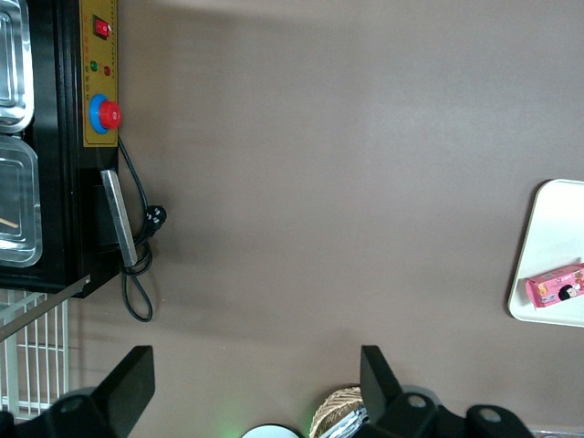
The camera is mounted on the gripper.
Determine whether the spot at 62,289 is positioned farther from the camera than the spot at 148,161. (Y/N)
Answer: N
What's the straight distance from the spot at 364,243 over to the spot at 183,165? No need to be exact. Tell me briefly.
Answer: About 34 centimetres, straight-line.
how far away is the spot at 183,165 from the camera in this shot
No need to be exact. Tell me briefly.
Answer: 60 centimetres.
